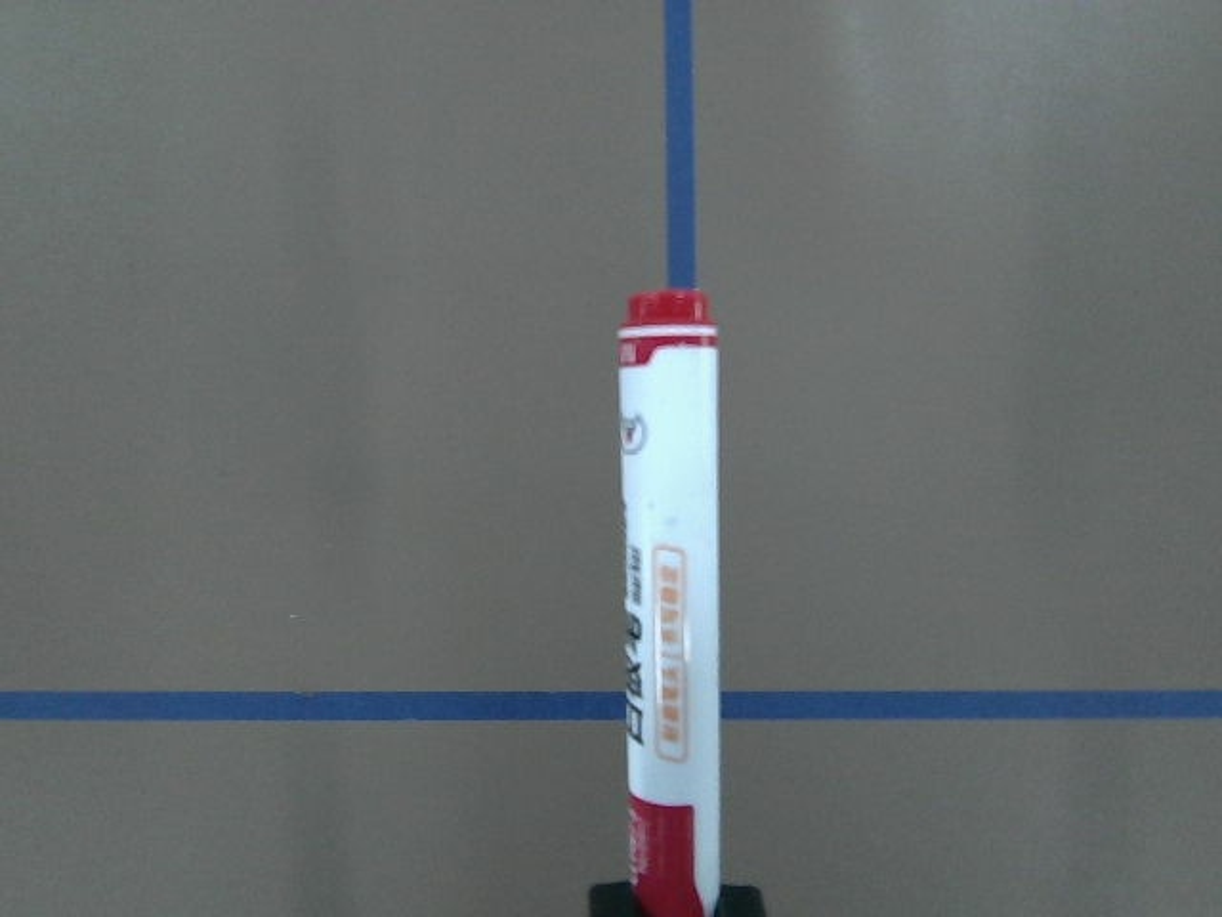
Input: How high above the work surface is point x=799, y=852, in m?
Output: 0.000 meters
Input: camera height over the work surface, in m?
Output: 0.315 meters
